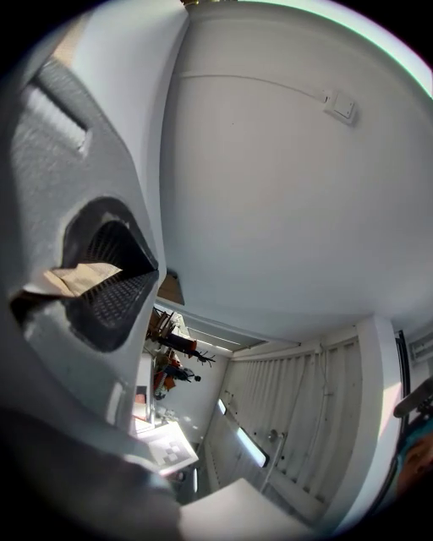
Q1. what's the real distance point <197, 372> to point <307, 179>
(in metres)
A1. 6.082m

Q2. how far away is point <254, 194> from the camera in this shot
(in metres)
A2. 0.426m

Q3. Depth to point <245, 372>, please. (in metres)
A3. 3.343m

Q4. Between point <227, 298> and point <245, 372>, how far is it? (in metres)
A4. 3.828m

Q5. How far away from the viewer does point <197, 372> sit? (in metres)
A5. 4.314m

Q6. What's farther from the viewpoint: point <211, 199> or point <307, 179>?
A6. point <211, 199>

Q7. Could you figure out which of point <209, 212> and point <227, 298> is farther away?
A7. point <227, 298>

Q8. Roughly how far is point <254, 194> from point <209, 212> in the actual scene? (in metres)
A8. 0.201m

